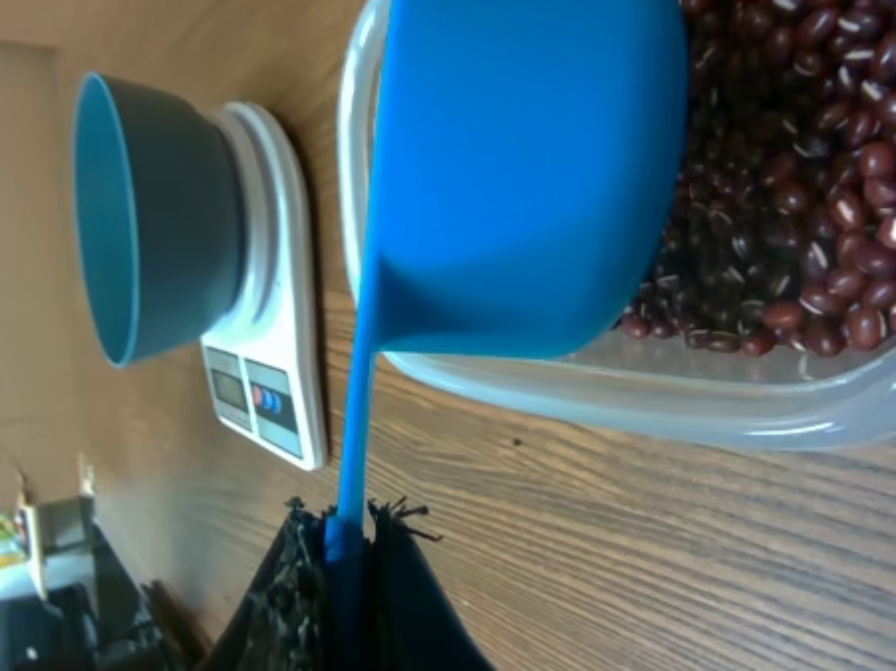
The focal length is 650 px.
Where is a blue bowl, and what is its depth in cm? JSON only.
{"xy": [155, 173], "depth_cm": 31.1}
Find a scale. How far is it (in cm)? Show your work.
Location: (261, 342)
Opposite edges: (244, 103), (267, 449)
Apparent size = √((267 − 244)² + (449 − 103)²) = 347 px
Actual size ≈ 21.8 cm
Distance from the camera = focal length × actual size ÷ apparent size = 650 × 21.8 ÷ 347 = 40.8 cm
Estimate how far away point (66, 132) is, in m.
1.04
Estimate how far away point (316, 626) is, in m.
0.06
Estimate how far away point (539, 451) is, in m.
0.24
